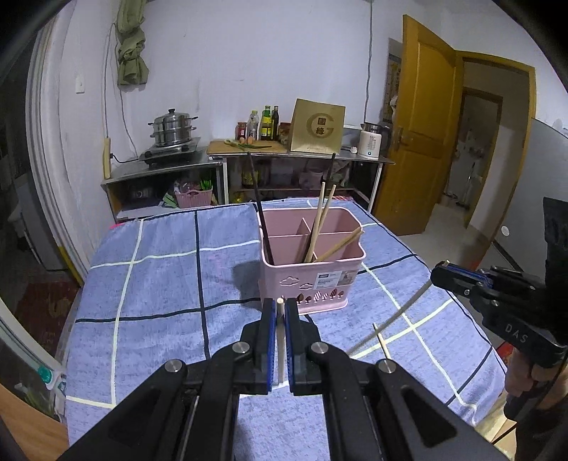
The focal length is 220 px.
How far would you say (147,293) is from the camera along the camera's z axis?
13.31 inches

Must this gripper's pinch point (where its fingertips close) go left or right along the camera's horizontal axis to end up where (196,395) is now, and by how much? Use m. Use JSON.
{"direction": "left", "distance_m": 0.031}

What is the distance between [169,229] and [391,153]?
1.47 meters

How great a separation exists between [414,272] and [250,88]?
4.894 ft

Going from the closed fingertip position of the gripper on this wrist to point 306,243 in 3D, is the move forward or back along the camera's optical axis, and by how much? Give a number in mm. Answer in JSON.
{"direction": "forward", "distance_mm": 184}

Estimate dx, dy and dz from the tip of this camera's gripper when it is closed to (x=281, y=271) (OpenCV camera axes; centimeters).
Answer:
(0.0, -0.5, 14.7)

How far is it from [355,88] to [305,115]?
771 millimetres

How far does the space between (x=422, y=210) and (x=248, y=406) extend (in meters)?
2.17

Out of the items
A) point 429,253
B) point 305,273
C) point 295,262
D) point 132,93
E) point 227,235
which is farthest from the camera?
point 429,253

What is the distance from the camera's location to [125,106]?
3.282ft

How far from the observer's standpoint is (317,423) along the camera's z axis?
0.20 meters

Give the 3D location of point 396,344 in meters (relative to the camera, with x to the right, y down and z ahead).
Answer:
(0.186, 0.156, 0.293)

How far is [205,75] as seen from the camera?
106.7 cm

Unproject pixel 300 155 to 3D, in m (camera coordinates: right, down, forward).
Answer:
(0.106, -0.510, 1.118)

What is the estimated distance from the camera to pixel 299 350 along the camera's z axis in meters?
0.08

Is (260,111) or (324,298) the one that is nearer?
(324,298)

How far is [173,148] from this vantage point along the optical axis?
99.4 centimetres

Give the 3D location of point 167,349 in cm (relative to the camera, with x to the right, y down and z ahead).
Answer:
(-16.7, 14.8, 26.3)

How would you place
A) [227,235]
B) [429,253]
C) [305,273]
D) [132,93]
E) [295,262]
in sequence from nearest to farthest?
[305,273]
[295,262]
[227,235]
[132,93]
[429,253]

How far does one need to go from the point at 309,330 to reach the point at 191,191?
119.8cm

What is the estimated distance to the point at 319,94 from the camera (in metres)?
1.31

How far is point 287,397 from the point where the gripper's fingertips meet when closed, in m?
0.19

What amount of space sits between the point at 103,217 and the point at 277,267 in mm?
1232

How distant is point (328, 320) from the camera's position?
331 millimetres

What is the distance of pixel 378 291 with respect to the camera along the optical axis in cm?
38.3

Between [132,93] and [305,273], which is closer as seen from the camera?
[305,273]

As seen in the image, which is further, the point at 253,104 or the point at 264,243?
the point at 253,104
